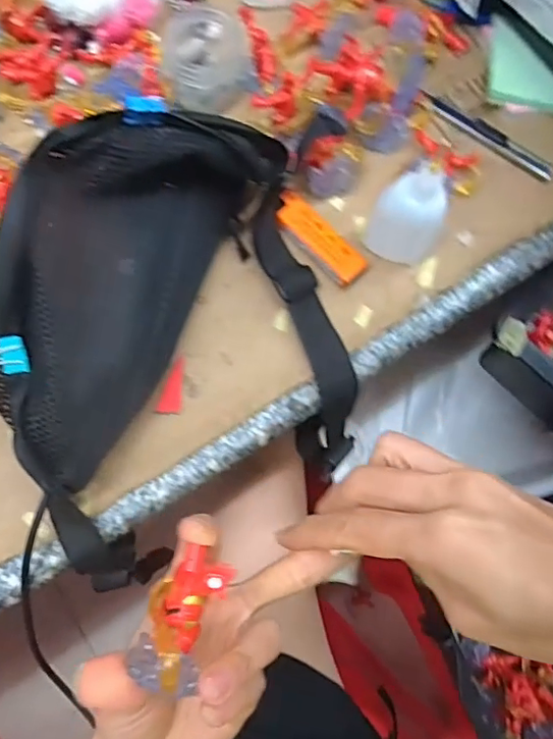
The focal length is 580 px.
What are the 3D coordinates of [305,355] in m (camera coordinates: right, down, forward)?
(0.019, -0.009, 0.388)

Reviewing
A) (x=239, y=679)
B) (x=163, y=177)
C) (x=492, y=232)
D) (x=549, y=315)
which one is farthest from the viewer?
(x=549, y=315)

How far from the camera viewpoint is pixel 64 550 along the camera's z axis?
13.80 inches

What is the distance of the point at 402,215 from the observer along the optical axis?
369 millimetres

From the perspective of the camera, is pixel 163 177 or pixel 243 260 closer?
pixel 163 177

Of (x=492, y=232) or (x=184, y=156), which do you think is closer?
(x=184, y=156)

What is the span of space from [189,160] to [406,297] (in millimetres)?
170

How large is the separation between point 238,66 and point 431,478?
352 millimetres

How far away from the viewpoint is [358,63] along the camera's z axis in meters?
0.407

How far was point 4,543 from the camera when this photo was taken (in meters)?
0.342

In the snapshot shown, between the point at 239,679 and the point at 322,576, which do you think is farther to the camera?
the point at 322,576

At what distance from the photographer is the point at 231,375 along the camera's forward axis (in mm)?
385

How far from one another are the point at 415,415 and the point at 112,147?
0.437 m

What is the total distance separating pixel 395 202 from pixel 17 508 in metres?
0.301

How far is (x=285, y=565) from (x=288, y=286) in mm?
195

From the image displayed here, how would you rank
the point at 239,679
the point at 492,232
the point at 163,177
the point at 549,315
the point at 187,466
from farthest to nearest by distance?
the point at 549,315, the point at 492,232, the point at 187,466, the point at 163,177, the point at 239,679

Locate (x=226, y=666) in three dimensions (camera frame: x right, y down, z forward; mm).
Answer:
(-18, 106, 199)

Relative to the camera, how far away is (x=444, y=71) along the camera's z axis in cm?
46.0

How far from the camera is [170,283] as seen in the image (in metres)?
0.341

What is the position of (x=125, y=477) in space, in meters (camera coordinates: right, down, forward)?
(-0.097, 0.069, 0.361)

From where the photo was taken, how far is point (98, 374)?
0.310 m

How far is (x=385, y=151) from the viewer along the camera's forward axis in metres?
0.440

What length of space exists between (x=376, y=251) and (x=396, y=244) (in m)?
0.018
